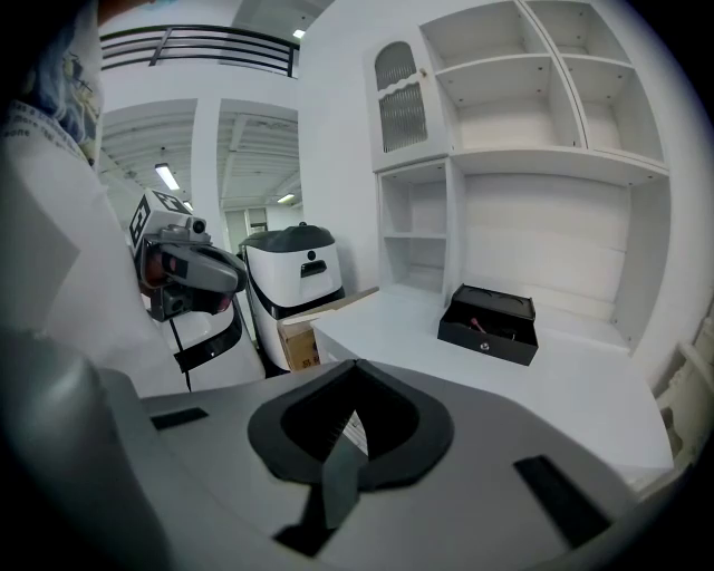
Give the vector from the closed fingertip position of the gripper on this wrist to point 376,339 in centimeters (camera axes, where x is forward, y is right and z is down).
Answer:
(32.7, 5.5, 10.2)

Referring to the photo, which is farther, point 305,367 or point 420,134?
point 305,367

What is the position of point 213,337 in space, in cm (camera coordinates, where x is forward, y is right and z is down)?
(59.5, -64.4, 25.0)

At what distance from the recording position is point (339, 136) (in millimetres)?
981

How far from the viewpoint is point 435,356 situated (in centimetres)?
35.5

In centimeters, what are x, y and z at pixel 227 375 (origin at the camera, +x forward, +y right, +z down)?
(63.0, -63.4, 45.4)

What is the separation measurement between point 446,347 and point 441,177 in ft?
2.106

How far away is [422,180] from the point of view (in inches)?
25.38

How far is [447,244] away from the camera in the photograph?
0.500 m

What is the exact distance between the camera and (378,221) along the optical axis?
664mm

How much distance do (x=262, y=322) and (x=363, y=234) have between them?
0.831 m

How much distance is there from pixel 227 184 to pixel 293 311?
451.1 centimetres

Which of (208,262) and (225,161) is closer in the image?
(208,262)

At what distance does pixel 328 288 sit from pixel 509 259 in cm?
92.7

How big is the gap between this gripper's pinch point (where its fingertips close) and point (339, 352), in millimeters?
365

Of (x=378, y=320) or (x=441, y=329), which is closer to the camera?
(x=441, y=329)

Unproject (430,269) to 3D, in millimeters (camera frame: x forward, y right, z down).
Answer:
(797, 354, -59)

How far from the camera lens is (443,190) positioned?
646mm

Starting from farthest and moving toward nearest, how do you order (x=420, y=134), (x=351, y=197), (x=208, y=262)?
(x=351, y=197) → (x=420, y=134) → (x=208, y=262)

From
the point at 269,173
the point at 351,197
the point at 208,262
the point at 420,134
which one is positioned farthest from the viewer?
the point at 269,173

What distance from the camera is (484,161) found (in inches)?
15.55

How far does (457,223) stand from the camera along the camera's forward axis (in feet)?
1.726

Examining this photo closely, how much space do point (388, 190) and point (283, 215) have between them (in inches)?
193.09

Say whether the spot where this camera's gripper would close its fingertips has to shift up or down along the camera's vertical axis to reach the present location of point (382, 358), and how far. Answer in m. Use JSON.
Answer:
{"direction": "down", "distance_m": 0.125}

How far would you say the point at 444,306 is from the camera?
566 millimetres

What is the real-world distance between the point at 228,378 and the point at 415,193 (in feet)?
4.225

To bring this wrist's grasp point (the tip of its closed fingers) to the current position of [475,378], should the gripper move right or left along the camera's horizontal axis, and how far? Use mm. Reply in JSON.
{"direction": "right", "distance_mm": 246}
